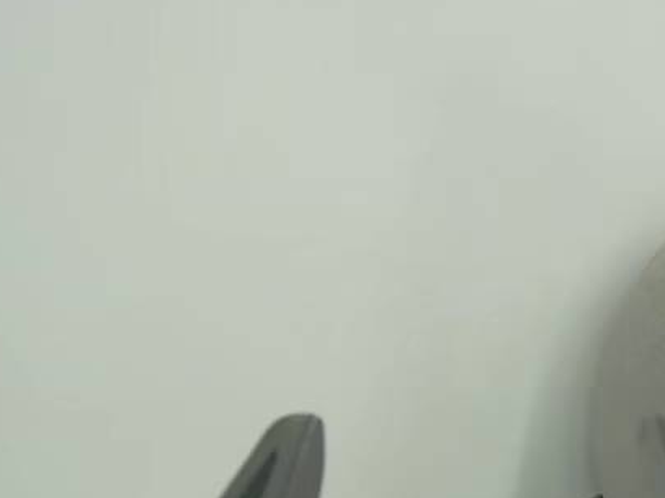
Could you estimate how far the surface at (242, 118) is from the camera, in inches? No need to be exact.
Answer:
17
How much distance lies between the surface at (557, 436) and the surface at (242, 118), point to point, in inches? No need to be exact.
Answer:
15
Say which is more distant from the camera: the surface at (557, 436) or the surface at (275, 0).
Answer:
surface at (557, 436)
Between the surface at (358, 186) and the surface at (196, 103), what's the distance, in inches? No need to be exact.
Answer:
4
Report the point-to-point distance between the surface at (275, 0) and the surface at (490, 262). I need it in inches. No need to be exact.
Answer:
9
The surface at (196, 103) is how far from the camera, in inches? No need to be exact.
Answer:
17
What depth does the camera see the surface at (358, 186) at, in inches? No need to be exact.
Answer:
19
